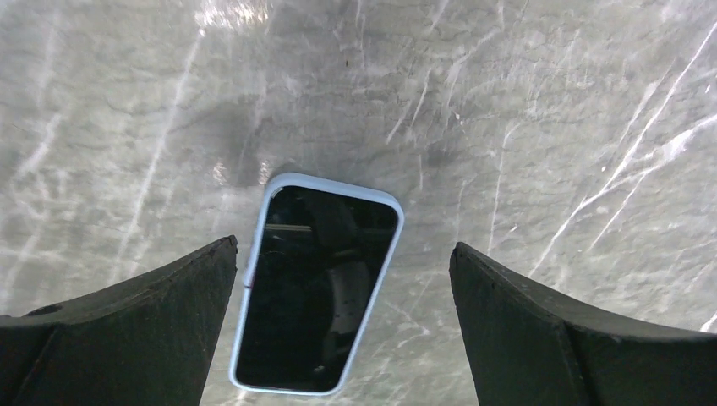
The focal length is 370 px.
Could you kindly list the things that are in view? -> There are two dark gripper fingers, a light-blue-rimmed item with a glossy black face, and a grey marbled surface.
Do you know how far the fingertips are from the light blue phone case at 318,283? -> Around 2.7 in, I'd say.
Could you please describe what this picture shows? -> A flat rectangular item with a glossy black face and a light blue rim lies on a grey marbled surface, between two dark gripper fingers.
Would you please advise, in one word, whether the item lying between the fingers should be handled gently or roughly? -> Gently
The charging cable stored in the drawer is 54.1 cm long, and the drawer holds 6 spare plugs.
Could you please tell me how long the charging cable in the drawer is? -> The charging cable is 54.1 cm long.
